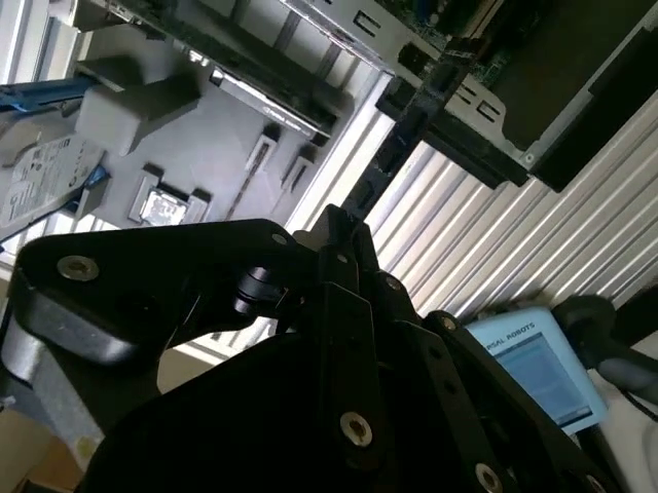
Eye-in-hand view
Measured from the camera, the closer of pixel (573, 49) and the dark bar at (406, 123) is the dark bar at (406, 123).
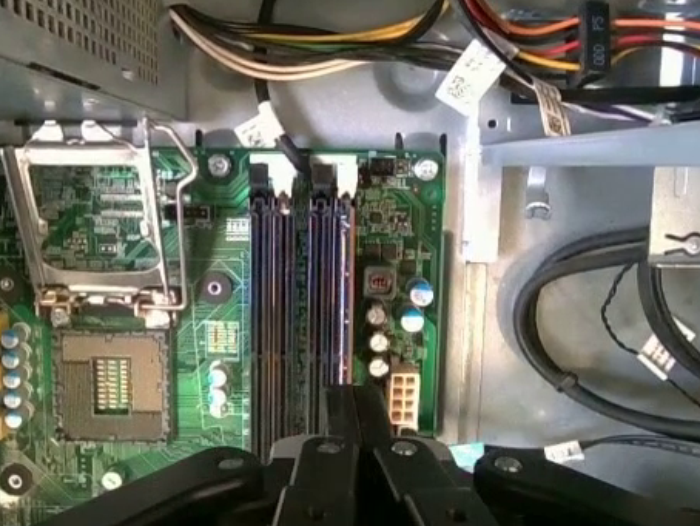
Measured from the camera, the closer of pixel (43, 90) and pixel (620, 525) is pixel (620, 525).
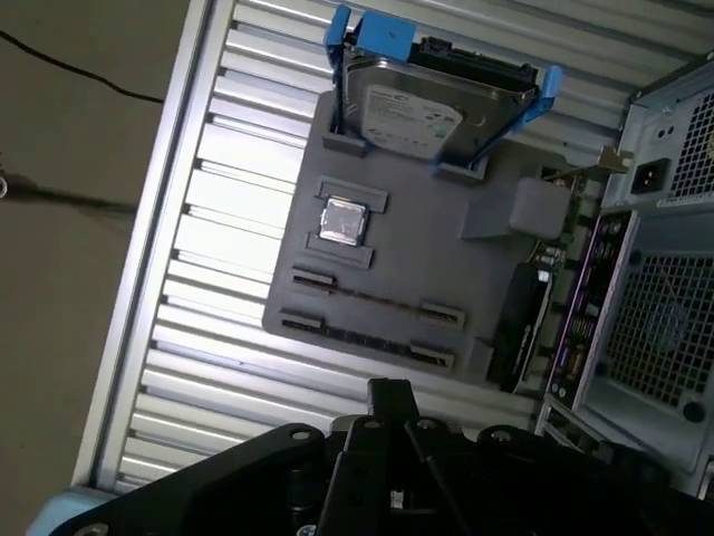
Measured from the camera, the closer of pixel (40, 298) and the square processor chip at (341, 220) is the square processor chip at (341, 220).
